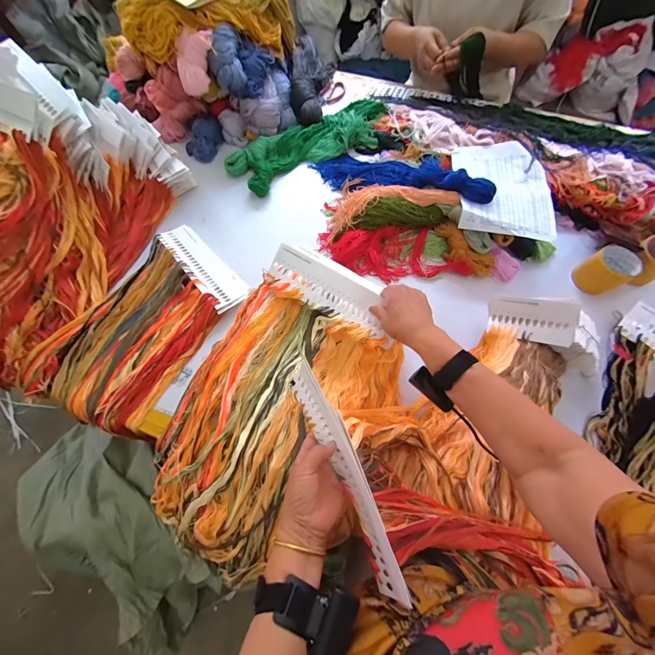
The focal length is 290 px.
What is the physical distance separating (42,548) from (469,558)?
115.1cm

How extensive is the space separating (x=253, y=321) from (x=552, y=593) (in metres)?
0.489

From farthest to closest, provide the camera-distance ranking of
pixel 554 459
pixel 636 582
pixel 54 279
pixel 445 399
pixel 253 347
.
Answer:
pixel 54 279, pixel 253 347, pixel 445 399, pixel 554 459, pixel 636 582

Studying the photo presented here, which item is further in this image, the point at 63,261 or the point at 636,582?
the point at 63,261

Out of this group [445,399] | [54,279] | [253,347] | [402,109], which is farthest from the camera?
[402,109]

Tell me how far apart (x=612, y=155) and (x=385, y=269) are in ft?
2.261

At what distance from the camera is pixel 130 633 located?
0.830 metres

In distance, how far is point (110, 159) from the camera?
65.5cm

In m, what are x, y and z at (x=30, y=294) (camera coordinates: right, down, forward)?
(-0.617, -0.068, 0.605)

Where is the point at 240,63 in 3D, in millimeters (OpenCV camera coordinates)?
(-216, -654, 721)

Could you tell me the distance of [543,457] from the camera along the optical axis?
31.2 centimetres

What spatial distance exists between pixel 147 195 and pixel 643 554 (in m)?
0.983

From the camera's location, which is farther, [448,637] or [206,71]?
[206,71]

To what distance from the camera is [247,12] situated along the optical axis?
70.3 cm

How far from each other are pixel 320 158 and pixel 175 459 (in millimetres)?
829

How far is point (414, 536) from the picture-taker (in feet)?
1.289

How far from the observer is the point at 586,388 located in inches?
23.84

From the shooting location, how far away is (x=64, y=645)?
1.076 meters

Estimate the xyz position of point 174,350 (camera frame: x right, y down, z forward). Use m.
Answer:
(-0.328, 0.050, 0.626)

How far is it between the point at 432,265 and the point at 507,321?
0.735 ft

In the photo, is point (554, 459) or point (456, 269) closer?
point (554, 459)

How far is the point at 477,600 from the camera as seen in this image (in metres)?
0.231

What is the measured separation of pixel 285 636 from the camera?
26.2 cm
